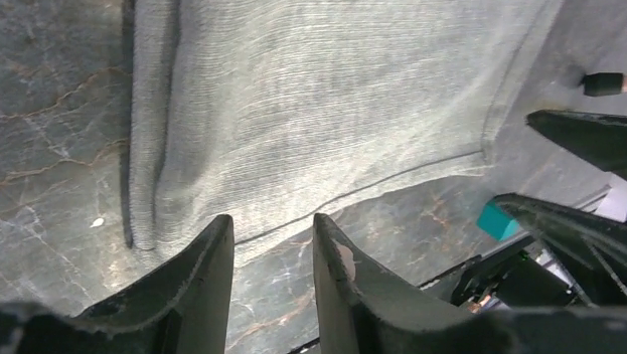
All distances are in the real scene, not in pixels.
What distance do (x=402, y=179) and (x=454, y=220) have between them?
0.423 ft

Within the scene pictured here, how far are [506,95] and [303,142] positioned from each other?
6.84 inches

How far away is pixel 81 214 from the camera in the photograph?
0.15 metres

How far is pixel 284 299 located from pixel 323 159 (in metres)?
0.11

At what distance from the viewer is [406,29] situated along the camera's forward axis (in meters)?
0.20

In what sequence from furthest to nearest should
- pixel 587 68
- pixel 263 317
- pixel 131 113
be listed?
pixel 587 68 > pixel 263 317 > pixel 131 113

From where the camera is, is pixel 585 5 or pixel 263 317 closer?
pixel 263 317

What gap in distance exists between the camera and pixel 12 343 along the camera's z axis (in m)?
0.03

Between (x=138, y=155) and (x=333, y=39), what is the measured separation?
88 mm

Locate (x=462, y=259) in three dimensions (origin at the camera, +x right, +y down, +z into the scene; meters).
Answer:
(0.147, 0.083, 0.449)

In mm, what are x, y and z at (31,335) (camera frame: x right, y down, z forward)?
(-21, 12, 31)

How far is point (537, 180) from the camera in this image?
18.12 inches

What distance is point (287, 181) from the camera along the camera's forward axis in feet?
0.65

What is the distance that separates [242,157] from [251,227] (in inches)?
1.58

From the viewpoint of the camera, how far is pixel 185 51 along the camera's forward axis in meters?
0.14

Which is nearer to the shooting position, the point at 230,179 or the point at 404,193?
the point at 230,179

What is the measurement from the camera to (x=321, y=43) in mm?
170

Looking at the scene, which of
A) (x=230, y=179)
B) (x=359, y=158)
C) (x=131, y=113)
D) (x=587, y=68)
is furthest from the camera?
(x=587, y=68)

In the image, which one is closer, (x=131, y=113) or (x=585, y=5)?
(x=131, y=113)

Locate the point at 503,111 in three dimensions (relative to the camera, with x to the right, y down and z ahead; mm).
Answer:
(128, -45, 305)

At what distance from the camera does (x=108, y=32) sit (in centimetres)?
12.0

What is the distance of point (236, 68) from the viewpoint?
0.15 metres
